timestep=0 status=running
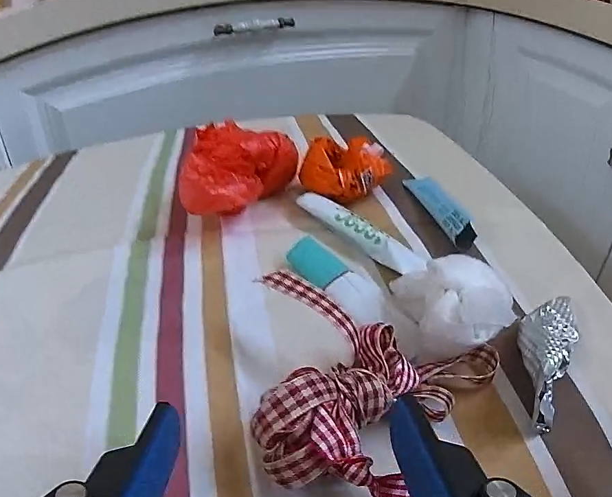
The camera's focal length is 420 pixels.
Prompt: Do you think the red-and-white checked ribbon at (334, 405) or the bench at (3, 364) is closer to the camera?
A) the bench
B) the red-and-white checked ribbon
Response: B

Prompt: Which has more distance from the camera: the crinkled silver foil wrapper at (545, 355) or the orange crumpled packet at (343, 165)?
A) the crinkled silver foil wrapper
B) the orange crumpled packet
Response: B

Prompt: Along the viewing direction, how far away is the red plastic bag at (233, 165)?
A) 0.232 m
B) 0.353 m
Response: A

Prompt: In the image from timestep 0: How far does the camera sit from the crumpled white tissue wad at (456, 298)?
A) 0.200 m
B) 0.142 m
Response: B

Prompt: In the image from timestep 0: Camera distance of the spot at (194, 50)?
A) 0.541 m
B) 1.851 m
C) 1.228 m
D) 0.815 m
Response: A

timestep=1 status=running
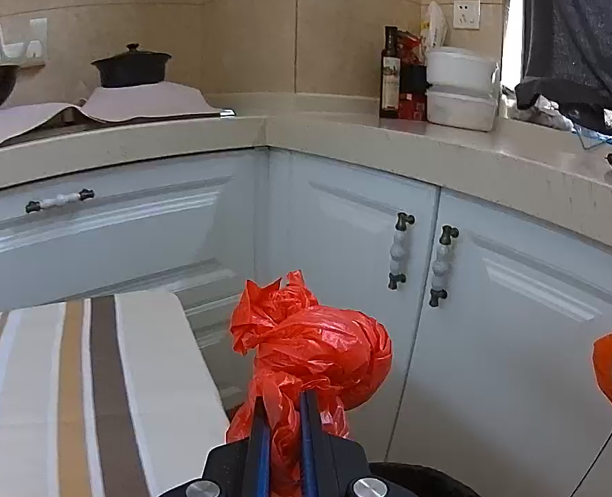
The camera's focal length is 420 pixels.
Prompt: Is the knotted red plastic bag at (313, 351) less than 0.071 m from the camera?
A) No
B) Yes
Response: A

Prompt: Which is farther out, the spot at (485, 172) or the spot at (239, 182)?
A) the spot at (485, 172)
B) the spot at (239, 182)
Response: B

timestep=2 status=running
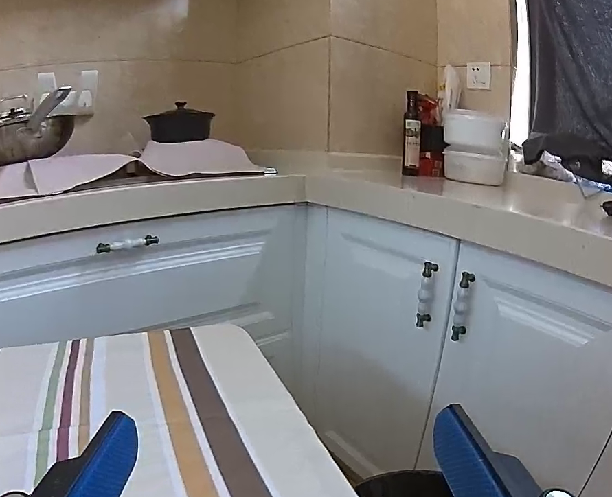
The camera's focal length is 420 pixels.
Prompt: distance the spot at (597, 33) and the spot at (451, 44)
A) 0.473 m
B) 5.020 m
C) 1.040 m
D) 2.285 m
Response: A

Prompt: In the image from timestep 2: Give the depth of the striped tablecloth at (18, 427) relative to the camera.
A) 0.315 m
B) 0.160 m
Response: A

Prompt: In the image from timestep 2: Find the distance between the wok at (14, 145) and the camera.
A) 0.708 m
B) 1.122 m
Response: A

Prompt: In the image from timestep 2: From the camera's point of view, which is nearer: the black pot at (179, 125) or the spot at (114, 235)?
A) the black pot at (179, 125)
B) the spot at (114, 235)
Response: B

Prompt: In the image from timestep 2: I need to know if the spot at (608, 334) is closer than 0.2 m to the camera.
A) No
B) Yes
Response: A

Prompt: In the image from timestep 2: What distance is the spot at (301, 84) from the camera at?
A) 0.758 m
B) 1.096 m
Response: B

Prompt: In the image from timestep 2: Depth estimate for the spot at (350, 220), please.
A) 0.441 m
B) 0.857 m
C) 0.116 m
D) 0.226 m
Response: B

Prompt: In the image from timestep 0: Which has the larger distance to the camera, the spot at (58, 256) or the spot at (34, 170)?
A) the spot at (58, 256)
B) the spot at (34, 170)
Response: B

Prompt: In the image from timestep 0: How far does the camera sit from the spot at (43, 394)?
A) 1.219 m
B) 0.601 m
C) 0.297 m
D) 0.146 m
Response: D

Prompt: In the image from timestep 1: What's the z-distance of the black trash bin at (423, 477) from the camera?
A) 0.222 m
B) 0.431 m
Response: B

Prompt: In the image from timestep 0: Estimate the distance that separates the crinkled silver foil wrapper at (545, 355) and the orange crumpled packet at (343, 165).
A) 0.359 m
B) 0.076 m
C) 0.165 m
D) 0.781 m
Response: C

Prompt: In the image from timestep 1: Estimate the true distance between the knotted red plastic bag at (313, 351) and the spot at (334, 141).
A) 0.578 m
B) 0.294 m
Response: A

